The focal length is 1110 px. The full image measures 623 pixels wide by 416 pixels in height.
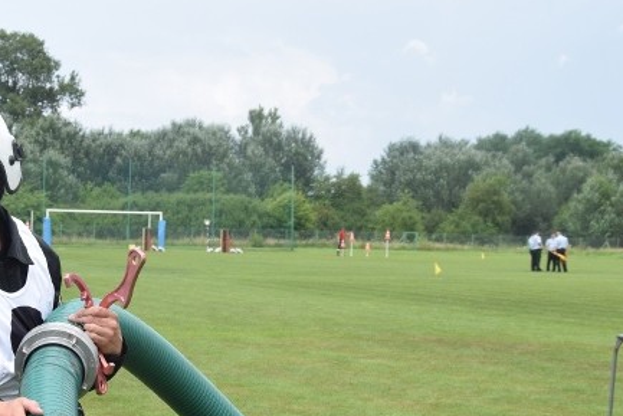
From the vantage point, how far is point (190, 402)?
13.8 ft

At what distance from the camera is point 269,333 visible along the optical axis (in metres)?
19.5

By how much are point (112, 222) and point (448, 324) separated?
58.6 m

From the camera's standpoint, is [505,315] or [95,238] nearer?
[505,315]

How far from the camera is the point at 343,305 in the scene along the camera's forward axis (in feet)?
86.3

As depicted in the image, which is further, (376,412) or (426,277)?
(426,277)

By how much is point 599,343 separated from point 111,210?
203ft

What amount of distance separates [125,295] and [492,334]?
1692 cm

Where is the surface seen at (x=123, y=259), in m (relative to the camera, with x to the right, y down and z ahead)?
(-8.81, 2.42, 51.70)

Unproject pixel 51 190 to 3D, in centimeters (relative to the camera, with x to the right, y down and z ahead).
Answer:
(-1804, -118, 7686)

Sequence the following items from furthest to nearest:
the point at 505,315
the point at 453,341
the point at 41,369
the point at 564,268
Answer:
the point at 564,268
the point at 505,315
the point at 453,341
the point at 41,369

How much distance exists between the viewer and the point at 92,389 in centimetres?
374

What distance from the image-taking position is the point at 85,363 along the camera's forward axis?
349cm

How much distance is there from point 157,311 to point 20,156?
1931 centimetres

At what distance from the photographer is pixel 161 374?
4.08m

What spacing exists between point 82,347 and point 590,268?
5694 cm

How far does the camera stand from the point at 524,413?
1204 cm

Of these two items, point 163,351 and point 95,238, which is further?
point 95,238

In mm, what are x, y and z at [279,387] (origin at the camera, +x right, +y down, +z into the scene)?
(-386, 2196, 13452)

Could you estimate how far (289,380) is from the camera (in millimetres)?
14065

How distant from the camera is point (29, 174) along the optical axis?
76.6m

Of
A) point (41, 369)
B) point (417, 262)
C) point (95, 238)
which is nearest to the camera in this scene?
point (41, 369)

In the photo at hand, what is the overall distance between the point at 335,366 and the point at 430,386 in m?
2.06
